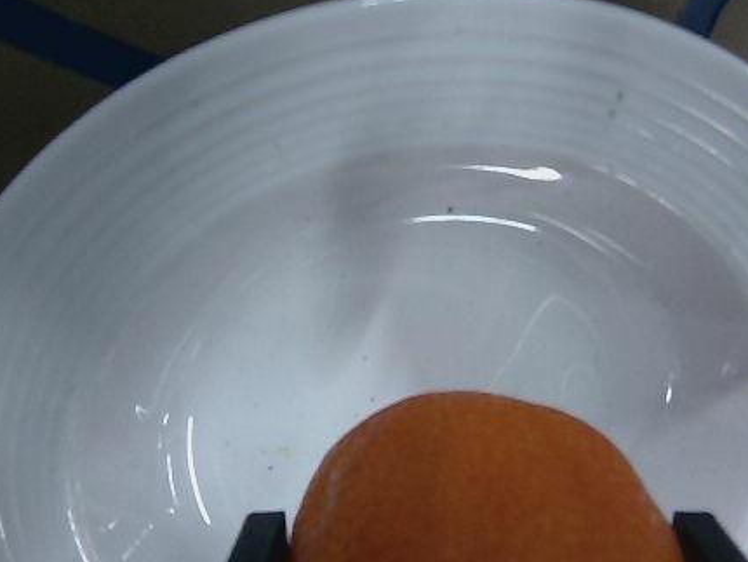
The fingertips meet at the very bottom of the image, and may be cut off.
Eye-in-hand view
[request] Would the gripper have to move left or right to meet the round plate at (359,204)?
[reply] left
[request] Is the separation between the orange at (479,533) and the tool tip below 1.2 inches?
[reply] No
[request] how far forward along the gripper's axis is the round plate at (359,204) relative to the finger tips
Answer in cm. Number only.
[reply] 1.2
